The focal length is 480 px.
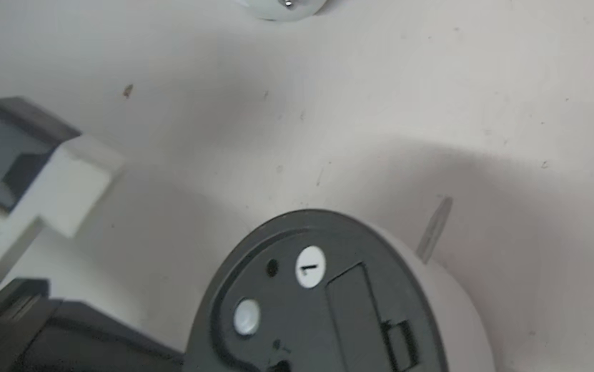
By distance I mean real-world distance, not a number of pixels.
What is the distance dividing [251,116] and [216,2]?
0.309 feet

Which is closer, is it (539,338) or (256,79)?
(539,338)

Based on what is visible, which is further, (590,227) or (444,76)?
(444,76)

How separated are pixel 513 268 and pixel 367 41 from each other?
0.131 metres

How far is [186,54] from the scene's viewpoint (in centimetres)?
34.2

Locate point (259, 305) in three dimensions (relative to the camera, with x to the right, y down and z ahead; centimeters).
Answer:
(-1.0, 3.8, 17.0)

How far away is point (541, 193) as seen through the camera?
0.169 metres

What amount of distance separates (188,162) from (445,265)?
7.10 inches

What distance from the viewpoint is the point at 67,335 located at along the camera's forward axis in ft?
0.734

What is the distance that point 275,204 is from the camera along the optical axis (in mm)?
258

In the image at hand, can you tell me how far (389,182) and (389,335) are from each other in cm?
9.3

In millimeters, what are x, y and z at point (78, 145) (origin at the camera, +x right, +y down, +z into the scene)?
(-80, -15, 210)

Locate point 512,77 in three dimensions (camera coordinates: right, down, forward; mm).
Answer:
(92, -43, 187)

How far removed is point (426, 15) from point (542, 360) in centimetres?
15.3

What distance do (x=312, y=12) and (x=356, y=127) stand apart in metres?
0.066

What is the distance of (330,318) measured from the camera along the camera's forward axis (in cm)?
14.9

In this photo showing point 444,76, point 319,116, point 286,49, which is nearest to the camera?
point 444,76

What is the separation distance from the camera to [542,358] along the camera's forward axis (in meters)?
0.157

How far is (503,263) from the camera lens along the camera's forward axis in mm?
173

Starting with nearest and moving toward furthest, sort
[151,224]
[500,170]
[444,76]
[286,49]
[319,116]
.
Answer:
[500,170], [444,76], [319,116], [286,49], [151,224]

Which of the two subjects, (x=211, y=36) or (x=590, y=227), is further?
(x=211, y=36)

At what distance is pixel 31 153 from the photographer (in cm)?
20.2

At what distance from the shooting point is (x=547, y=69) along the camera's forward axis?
0.585 ft
